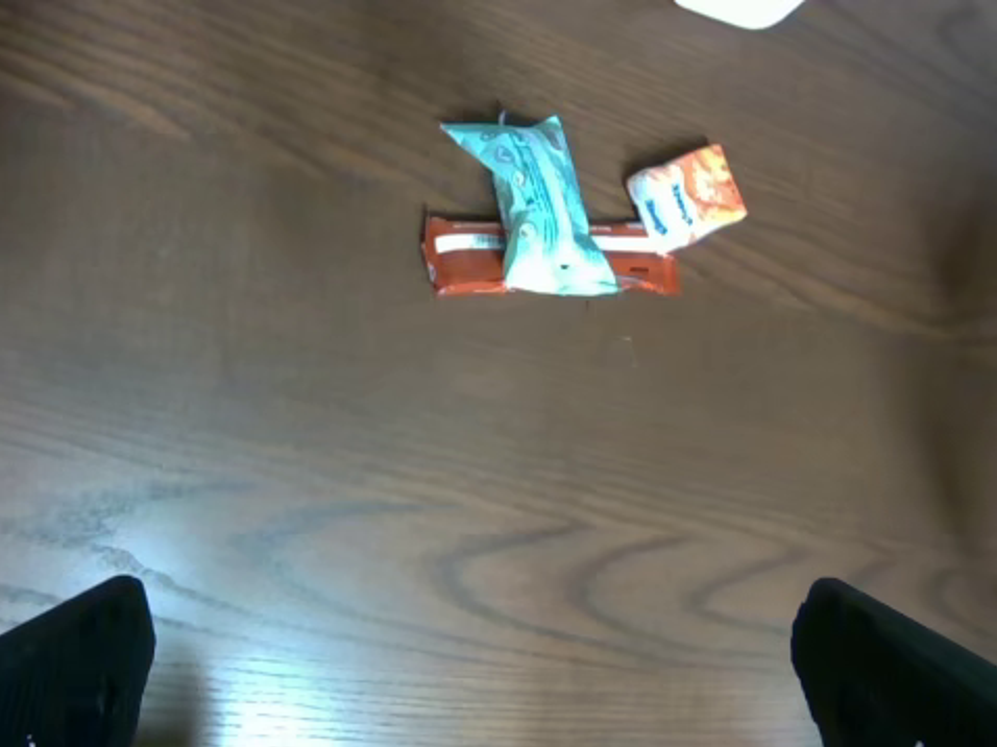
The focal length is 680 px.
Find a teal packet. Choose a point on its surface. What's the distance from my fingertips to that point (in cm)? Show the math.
Where the fingertips would meet: pixel (461, 616), depth ≈ 9.5 cm
Teal packet: pixel (557, 263), depth ≈ 37.8 cm
Forward = object depth - fingertip depth = 37.8 - 9.5 = 28.3 cm
Right of the fingertips ≈ 5.1 cm
Down from the fingertips ≈ -9.6 cm
Distance = √(forward² + right² + down²) = √(28.3² + 5.1² + (-9.6)²) = 30.3 cm
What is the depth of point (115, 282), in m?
0.360
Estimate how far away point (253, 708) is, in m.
0.387
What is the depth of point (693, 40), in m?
0.475
